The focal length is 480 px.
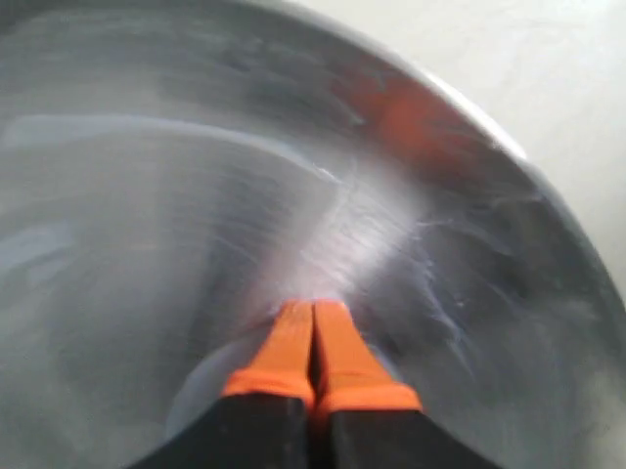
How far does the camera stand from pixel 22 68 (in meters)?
0.104

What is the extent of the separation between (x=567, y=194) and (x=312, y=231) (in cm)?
7.1

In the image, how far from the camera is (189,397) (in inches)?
4.56

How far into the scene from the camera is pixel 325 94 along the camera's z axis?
0.117 m

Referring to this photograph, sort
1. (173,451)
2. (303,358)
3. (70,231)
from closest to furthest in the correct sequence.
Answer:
(173,451)
(303,358)
(70,231)

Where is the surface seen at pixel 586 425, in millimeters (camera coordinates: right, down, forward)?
(74, 58, 131)

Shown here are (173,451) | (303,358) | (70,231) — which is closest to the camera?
(173,451)

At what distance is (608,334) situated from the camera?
0.131m

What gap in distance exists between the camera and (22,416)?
109mm

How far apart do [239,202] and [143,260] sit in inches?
1.01

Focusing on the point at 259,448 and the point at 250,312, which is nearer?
the point at 259,448

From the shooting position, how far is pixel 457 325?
12.8 centimetres

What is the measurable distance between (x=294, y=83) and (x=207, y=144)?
0.025m

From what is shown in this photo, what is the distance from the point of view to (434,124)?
124mm

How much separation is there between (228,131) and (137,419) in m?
0.071

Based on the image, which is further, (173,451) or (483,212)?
(483,212)

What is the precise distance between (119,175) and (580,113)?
12.0 cm

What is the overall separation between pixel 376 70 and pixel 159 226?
6.5 centimetres

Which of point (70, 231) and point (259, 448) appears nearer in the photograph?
point (259, 448)

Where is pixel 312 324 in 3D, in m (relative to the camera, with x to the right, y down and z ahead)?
(0.000, 0.024, 0.102)

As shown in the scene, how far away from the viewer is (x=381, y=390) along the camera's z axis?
80 millimetres

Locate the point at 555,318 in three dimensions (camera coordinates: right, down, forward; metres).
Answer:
(0.065, 0.028, 0.131)

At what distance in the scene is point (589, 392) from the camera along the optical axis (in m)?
0.131
